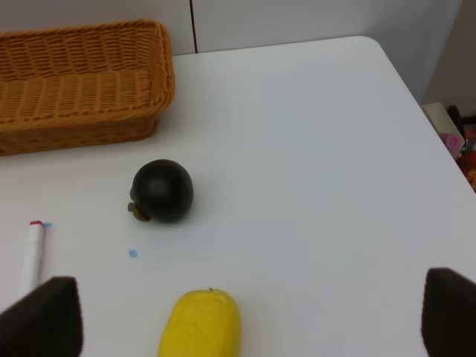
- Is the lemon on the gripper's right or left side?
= left
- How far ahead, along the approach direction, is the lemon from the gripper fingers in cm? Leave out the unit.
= 16.8
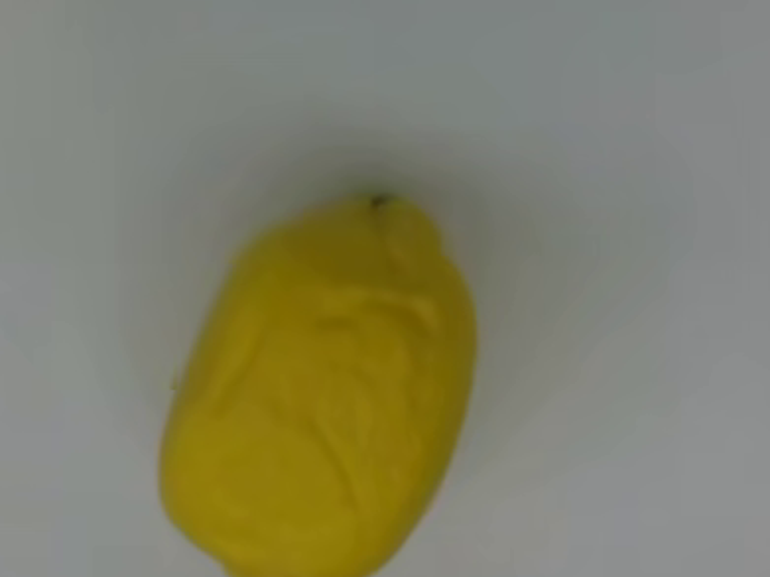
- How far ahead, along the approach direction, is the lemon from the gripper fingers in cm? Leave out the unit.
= 10.5
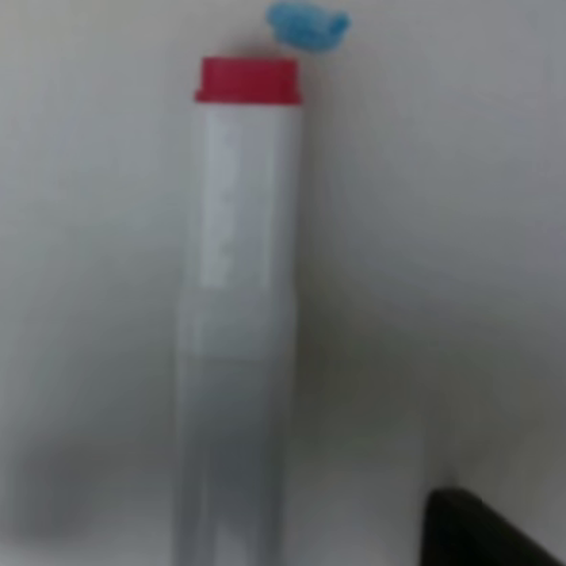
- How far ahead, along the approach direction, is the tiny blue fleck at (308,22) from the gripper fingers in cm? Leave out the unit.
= 2.2
